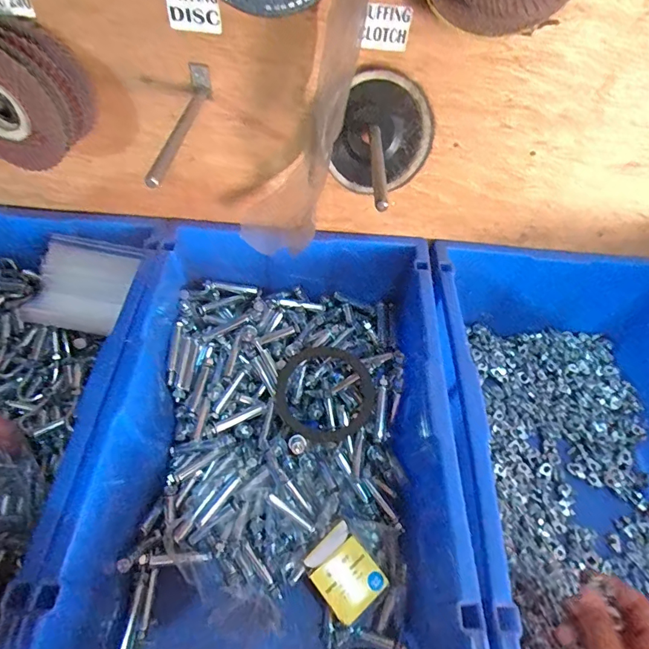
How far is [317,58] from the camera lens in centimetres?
35.4

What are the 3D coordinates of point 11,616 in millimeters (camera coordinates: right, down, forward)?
(-195, 182, 271)

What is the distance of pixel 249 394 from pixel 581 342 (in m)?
0.446

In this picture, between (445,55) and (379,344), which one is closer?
(445,55)

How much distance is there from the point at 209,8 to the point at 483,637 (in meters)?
0.481

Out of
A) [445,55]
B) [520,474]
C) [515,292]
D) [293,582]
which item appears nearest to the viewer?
[445,55]

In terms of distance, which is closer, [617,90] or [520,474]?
[617,90]

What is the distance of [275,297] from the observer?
0.533m

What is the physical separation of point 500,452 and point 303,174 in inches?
15.09

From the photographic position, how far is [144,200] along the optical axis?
1.556 feet

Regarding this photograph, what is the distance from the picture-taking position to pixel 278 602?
1.340ft

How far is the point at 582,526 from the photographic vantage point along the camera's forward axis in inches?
18.63

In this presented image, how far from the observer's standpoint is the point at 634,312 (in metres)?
0.550

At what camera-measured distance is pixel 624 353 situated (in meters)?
0.568

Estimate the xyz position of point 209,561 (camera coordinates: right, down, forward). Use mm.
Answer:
(-112, 232, 426)

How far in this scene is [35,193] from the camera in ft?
1.561

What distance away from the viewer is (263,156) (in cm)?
42.1

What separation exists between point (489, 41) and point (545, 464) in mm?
440

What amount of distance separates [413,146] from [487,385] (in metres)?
0.336

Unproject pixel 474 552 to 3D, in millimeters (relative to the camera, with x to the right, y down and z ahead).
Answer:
(110, 166, 317)

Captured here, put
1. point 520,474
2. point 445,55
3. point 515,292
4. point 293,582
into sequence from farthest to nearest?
point 515,292, point 520,474, point 293,582, point 445,55

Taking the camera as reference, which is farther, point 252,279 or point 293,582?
point 252,279

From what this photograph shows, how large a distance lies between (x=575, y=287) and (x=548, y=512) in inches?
10.57
